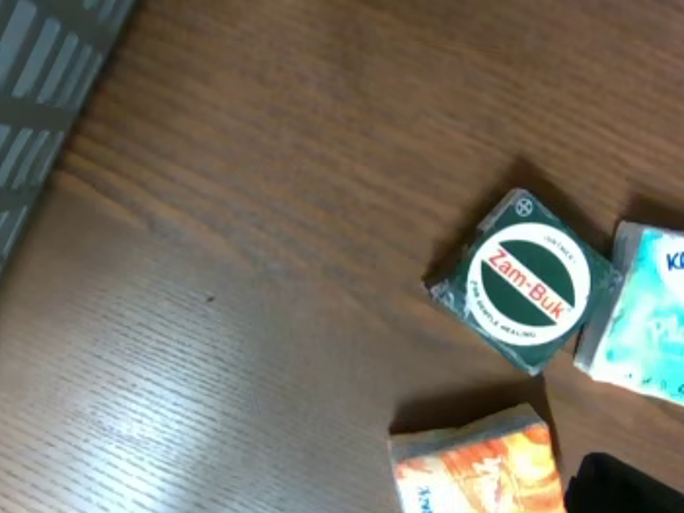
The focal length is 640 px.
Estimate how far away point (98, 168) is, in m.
0.320
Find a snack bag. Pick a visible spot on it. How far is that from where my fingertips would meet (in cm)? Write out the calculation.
Where the fingertips would meet: at (249, 493), depth ≈ 9.5 cm
Snack bag: at (474, 471), depth ≈ 28.9 cm
Forward = object depth − fingertip depth = 28.9 − 9.5 = 19.4 cm
Right of the fingertips ≈ 10.1 cm
Down from the fingertips ≈ 5.9 cm
Total distance = √(forward² + right² + down²) = √(19.4² + 10.1² + 5.9²) = 22.7 cm
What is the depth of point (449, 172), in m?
0.309
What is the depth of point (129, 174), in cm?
31.9
